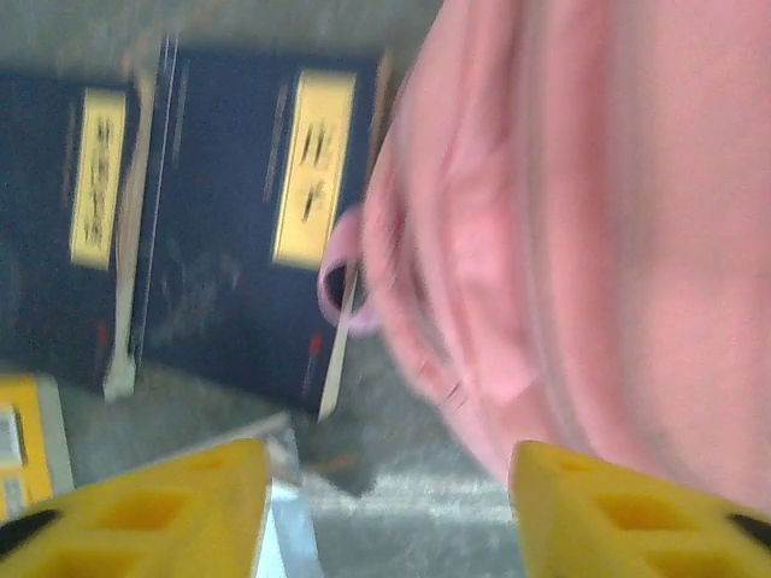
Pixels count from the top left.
Q: As the camera sees it, are both 'the gripper isn't left of the book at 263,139' and 'the book isn't right of the gripper' true? Return JSON.
A: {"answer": "yes"}
Q: From which side should air be blown at the book to move it toward the photo's middle, right or left? Return JSON.
A: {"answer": "left"}
Q: Suppose the bag at 558,234 gets flicked horizontally so it crosses the whole picture before leaving. Does it go left or right? Return JSON.
A: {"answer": "left"}
